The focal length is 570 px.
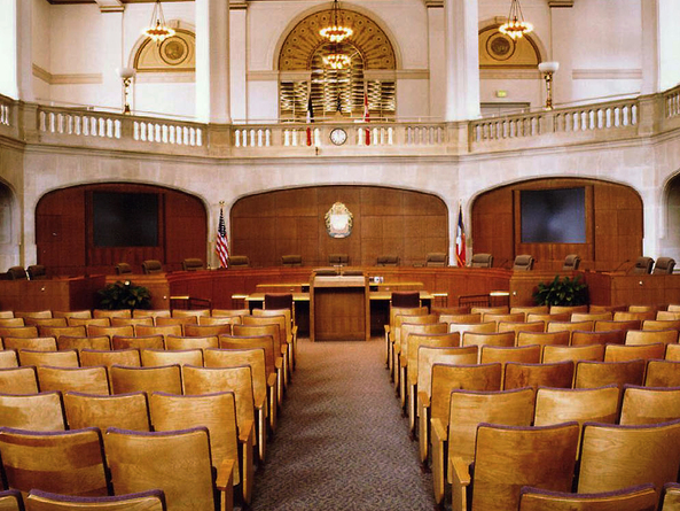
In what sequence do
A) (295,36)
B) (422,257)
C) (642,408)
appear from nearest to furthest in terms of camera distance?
(642,408) → (422,257) → (295,36)

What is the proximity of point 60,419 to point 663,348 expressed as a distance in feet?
12.8

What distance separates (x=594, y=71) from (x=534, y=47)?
1.98 m

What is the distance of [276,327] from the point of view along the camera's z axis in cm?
559

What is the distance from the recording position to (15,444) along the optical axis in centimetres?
230

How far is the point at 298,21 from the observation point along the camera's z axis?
17.6m

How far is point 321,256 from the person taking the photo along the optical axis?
49.2 ft

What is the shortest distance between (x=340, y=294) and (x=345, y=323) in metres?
0.45

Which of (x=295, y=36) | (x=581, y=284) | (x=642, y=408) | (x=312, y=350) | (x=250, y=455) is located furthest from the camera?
(x=295, y=36)

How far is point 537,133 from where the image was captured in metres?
13.1

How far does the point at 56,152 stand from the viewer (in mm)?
12155

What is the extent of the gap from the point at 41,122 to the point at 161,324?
27.1 feet

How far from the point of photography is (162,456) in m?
2.27

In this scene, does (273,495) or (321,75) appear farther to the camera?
(321,75)

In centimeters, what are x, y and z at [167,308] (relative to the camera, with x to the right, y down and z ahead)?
(-310, 95, 1034)

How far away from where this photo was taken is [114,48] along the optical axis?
17835mm

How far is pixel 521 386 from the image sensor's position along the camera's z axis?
136 inches

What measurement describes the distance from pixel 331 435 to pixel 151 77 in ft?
53.7

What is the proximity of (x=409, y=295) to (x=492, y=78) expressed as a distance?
38.3 feet

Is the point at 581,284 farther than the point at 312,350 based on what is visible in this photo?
Yes

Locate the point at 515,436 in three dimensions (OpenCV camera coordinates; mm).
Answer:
(689, 709, 2234)

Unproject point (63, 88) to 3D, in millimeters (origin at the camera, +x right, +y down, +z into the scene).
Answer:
(-8739, -5269, 17987)
